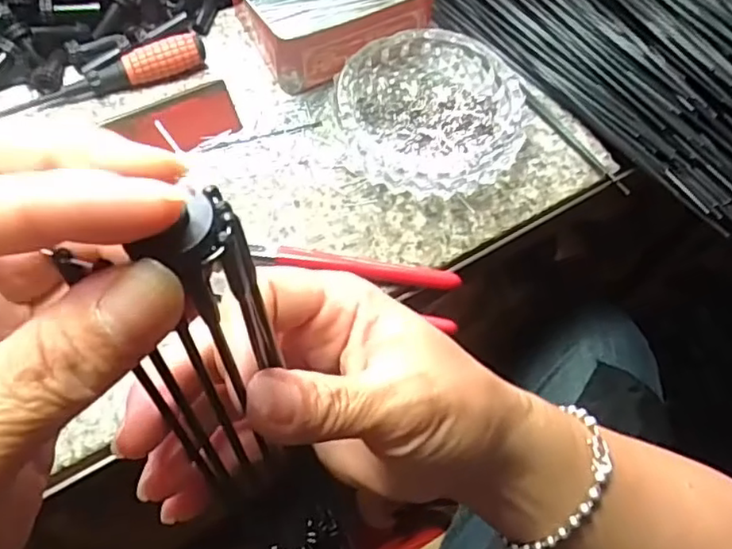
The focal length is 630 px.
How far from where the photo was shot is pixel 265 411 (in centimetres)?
15.6

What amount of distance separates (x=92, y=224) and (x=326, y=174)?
0.305 m

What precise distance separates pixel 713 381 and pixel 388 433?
3.904ft

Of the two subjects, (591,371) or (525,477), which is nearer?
(525,477)

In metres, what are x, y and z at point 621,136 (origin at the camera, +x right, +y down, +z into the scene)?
(0.172, -0.093, 0.426)

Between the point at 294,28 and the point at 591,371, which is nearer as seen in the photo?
the point at 294,28

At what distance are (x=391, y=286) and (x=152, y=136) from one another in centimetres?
17.9

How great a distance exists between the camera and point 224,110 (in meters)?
0.416

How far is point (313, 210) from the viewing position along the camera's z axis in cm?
39.8

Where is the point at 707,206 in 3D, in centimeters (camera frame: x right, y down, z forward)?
(22.3, -4.4, 41.2)

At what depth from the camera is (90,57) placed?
1.419ft

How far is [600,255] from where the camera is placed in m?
1.218

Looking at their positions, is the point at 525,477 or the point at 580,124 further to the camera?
the point at 580,124

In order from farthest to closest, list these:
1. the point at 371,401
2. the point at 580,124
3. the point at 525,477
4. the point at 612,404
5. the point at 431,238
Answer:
1. the point at 612,404
2. the point at 580,124
3. the point at 431,238
4. the point at 525,477
5. the point at 371,401

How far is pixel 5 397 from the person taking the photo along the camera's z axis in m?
0.110

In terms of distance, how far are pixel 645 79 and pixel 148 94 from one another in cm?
34.0

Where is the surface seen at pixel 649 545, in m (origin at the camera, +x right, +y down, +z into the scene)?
(0.113, 0.109, 0.254)

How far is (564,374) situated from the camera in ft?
1.717

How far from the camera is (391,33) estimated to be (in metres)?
0.427

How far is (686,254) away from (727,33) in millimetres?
838

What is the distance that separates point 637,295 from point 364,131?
3.104 feet

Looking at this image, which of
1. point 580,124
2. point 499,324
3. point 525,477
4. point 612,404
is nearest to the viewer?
point 525,477

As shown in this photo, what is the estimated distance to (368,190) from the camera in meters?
0.406
